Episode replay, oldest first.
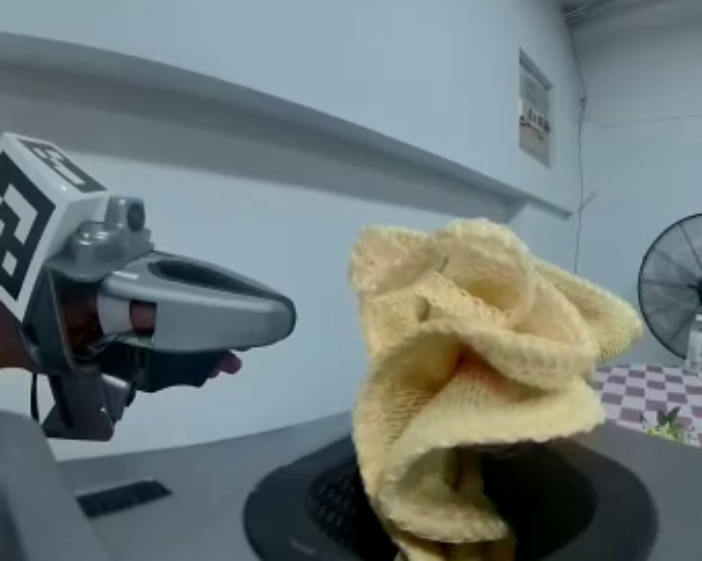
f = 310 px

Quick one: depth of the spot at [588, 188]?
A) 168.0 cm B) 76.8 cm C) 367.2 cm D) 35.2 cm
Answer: A) 168.0 cm
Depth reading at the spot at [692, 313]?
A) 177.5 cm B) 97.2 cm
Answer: B) 97.2 cm
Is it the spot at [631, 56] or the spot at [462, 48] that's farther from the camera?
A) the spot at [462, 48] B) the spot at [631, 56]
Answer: B) the spot at [631, 56]
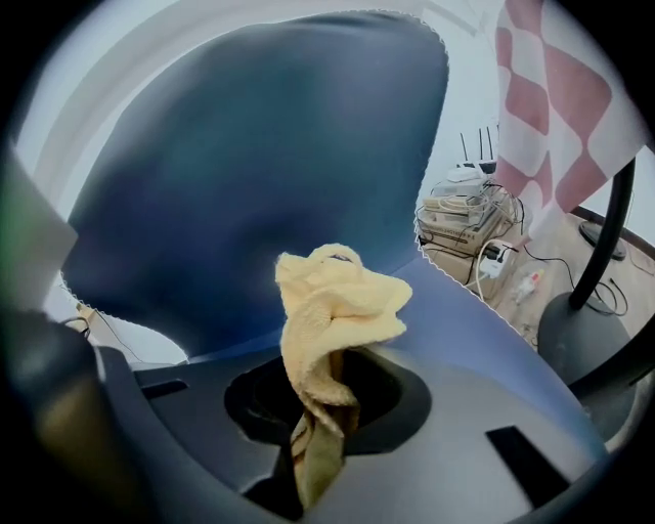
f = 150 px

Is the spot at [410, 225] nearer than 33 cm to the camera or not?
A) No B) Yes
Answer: B) Yes
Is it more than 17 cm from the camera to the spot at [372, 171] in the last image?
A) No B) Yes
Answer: A) No
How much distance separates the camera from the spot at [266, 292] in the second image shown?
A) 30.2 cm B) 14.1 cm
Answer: B) 14.1 cm
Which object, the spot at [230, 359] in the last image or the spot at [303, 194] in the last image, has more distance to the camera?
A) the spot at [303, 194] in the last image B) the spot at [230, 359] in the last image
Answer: B) the spot at [230, 359] in the last image
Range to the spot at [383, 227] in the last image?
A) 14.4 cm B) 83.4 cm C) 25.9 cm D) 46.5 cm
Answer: A) 14.4 cm
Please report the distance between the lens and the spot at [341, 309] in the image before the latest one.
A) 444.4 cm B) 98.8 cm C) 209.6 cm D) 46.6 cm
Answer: B) 98.8 cm
